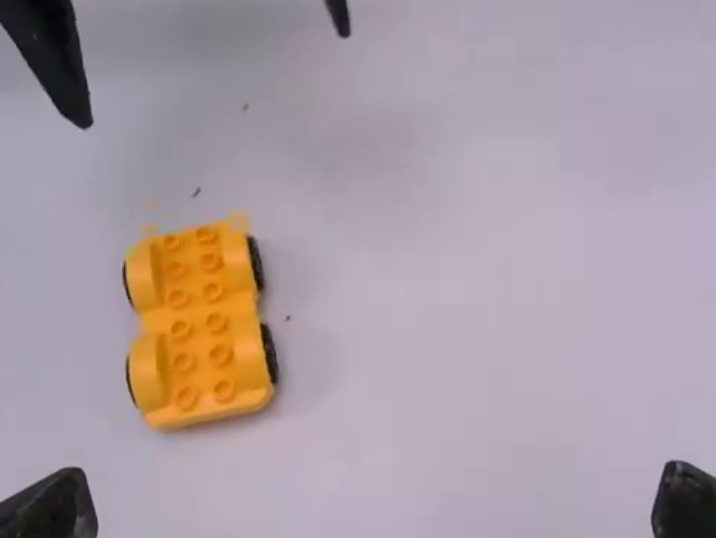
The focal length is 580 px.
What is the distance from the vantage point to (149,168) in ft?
1.09

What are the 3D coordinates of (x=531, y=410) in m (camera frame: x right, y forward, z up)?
(0.078, 0.256, -0.064)

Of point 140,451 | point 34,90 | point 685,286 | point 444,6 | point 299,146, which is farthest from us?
point 444,6

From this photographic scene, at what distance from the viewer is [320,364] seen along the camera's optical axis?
0.27 m

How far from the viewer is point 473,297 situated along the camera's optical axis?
0.29 metres

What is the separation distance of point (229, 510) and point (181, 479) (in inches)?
0.98

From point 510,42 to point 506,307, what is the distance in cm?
19.8

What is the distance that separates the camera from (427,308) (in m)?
0.28

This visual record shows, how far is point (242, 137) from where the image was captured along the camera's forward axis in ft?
1.13

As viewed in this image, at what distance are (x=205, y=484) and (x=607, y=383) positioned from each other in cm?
18.5

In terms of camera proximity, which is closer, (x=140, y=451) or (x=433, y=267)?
(x=140, y=451)

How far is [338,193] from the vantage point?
0.32 meters

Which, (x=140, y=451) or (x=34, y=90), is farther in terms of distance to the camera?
(x=34, y=90)

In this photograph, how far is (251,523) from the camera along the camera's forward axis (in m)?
0.23

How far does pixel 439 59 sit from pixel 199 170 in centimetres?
16.8

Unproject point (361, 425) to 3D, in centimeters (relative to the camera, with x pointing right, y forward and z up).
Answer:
(0.2, 25.5, -6.9)

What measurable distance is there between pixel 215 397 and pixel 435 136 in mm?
196

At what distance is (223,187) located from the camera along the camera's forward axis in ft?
1.06

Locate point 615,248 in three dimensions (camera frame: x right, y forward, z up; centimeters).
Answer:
(13.5, 29.9, 1.1)

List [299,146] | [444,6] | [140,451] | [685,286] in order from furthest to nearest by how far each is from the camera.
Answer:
[444,6] > [299,146] > [685,286] > [140,451]

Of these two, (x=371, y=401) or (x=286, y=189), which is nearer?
(x=371, y=401)

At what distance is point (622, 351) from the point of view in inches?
10.62

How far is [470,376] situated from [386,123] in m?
0.16
